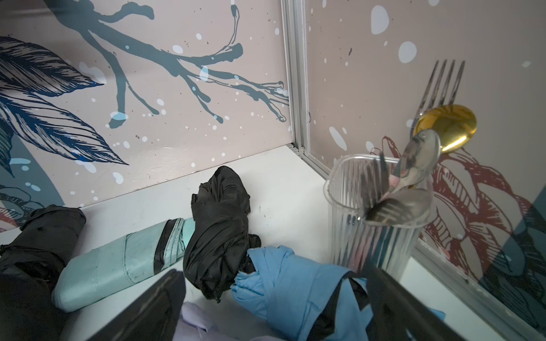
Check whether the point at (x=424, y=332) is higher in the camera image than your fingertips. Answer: No.
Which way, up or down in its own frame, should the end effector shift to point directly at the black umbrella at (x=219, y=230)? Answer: Down.
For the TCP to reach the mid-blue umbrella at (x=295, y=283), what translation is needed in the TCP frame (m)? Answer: 0.018 m right, 0.072 m down and 0.046 m forward.
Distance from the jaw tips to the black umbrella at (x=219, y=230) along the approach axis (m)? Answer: 0.099 m.
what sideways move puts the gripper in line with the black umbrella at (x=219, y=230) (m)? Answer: 0.062 m left.
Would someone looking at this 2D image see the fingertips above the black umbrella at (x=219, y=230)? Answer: No.
